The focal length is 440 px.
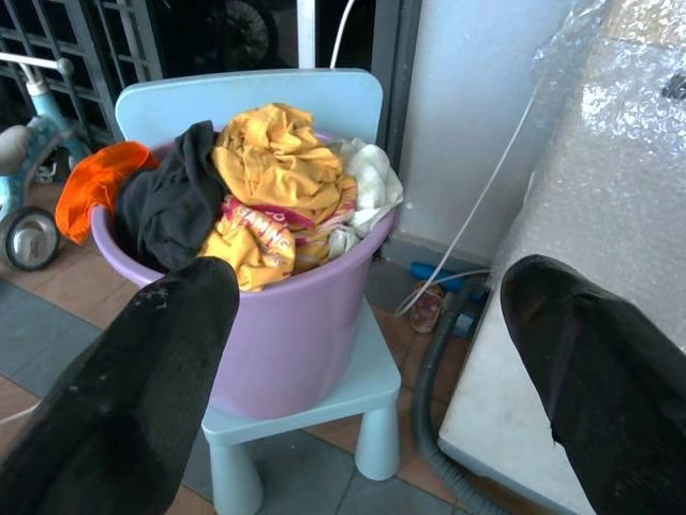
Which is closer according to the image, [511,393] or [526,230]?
[526,230]

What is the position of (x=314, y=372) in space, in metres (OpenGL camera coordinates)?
(-0.041, -0.139, -0.520)

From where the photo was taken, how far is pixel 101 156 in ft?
1.53

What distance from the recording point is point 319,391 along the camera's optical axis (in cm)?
56.5

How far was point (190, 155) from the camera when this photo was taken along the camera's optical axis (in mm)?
386

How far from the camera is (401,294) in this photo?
1137 millimetres

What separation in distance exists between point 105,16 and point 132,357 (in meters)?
1.38

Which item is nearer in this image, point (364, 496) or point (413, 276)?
point (364, 496)

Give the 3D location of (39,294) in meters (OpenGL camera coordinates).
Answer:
(-0.784, -0.095, -1.086)

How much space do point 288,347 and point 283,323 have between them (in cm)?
5.2

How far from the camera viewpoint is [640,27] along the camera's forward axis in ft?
0.99

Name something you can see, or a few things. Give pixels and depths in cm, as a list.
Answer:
- purple bucket [288, 322]: 40.4 cm

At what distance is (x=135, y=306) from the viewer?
0.233 feet

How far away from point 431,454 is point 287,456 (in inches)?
10.97

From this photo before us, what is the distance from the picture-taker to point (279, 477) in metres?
0.82

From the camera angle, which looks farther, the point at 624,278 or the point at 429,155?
the point at 429,155

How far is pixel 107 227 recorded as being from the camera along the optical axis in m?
0.42

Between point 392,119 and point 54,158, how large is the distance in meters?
1.05
